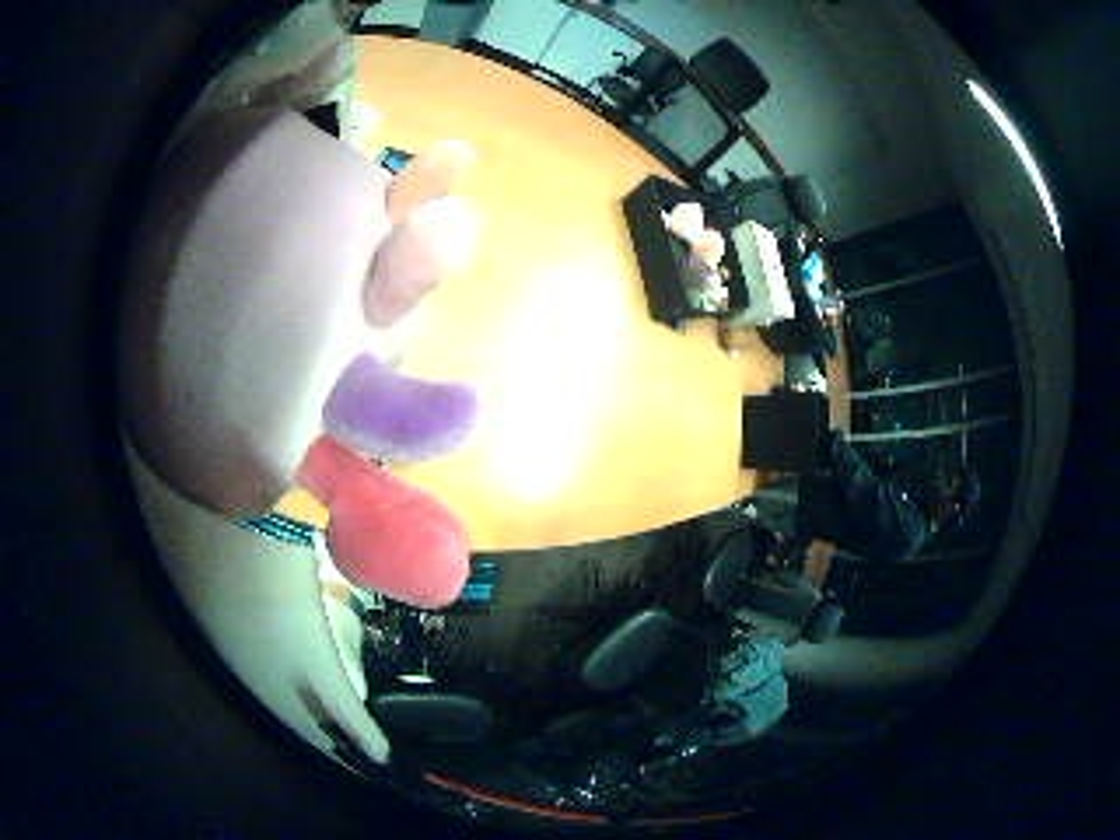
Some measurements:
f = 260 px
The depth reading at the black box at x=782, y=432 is 0.76 meters.
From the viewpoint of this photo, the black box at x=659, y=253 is 0.65 meters away.
